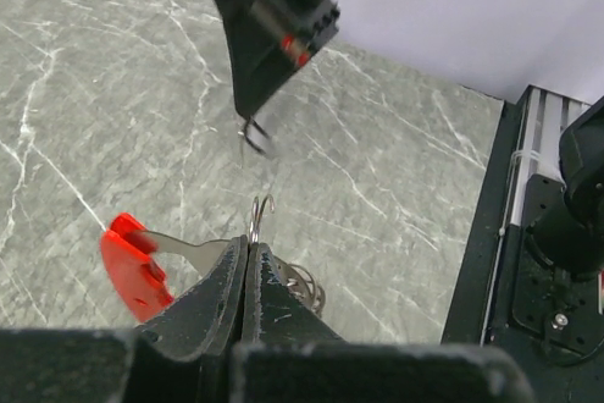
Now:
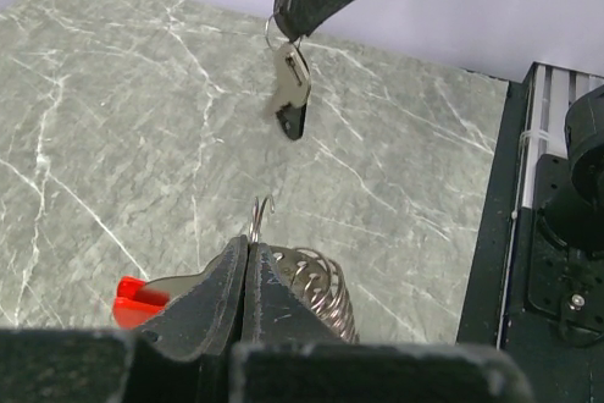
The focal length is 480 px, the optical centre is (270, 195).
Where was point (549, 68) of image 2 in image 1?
[544, 93]
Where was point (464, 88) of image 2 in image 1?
[460, 103]
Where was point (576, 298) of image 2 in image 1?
[560, 317]
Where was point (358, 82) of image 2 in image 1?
[356, 86]
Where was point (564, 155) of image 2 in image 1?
[555, 177]
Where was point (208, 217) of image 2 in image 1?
[195, 205]
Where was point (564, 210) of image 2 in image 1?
[553, 229]
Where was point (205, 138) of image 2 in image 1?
[198, 125]
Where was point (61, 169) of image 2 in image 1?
[45, 141]
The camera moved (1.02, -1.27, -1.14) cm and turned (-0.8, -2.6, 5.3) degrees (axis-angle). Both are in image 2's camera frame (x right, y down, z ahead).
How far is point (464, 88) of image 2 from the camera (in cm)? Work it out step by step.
Same point in image 1: (460, 103)
Lens distortion: small
Corrected for the turn = (460, 103) rotated by (0.8, 2.6, -5.3) degrees = (476, 76)
Disparity in x = 476 - 464 = 12 px
Pixels from centre = 476 - 270 = 206 px
Depth = (focal length * move right - pixels from centre * move ahead) / disparity = (480 * 1.02 - 206 * (-1.14)) / 12 = (489.6 - (-234.84)) / 12 = 724.44 / 12 = 60.4 cm
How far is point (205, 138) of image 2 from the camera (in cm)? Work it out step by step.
Same point in image 1: (198, 125)
Lens distortion: small
Corrected for the turn = (198, 125) rotated by (0.8, 2.6, -5.3) degrees = (214, 125)
Disparity in y = 125 - 138 = -13 px
Pixels from centre = 125 - 195 = -70 px
Depth = (focal length * move down - pixels from centre * move ahead) / disparity = (480 * (-1.27) - (-70) * (-1.14)) / (-13) = (-609.6 - 79.8) / (-13) = -689.4 / (-13) = 53.0 cm
